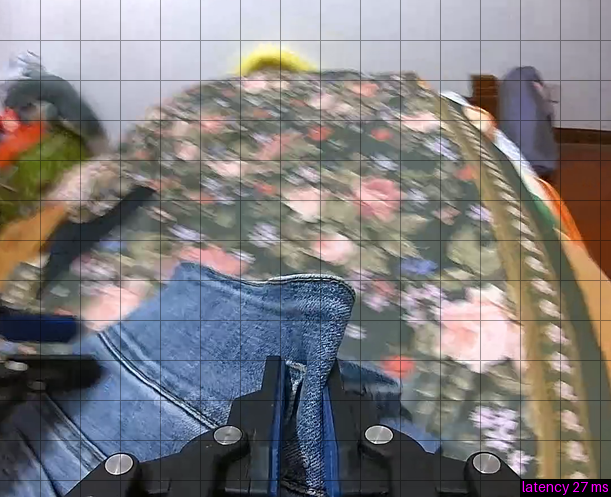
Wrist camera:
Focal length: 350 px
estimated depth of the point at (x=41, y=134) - 1209 mm
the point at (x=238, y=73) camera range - 1329 mm
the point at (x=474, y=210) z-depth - 269 mm
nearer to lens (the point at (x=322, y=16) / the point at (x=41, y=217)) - the point at (x=41, y=217)
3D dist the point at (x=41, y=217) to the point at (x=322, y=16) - 1204 mm
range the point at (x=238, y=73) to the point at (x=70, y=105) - 813 mm
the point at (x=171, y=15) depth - 1148 mm
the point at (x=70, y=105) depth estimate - 1271 mm
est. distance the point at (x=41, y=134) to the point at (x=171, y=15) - 786 mm
